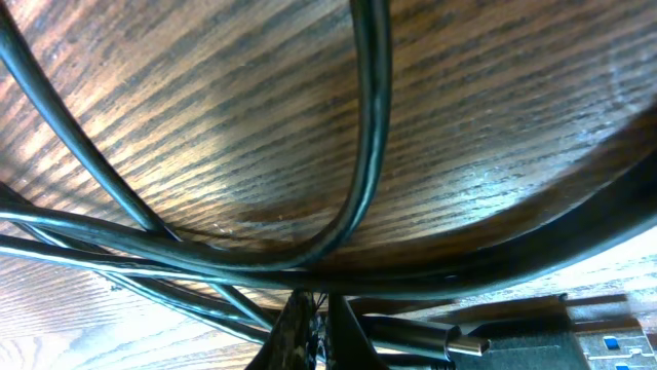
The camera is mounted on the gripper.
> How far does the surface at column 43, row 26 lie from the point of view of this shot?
In camera coordinates, the surface at column 43, row 26 has a depth of 0.064 meters.
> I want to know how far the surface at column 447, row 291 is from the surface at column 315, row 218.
The straight-line distance between the surface at column 447, row 291 and the surface at column 315, row 218 is 0.036 meters.
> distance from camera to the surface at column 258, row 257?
The surface at column 258, row 257 appears at a camera distance of 0.090 meters.
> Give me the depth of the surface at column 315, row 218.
The distance from the camera to the surface at column 315, row 218 is 0.080 meters.
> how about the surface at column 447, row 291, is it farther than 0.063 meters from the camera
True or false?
True
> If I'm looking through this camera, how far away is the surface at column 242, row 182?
The range from the camera to the surface at column 242, row 182 is 0.078 meters.
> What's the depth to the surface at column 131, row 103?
The surface at column 131, row 103 lies at roughly 0.071 meters from the camera.
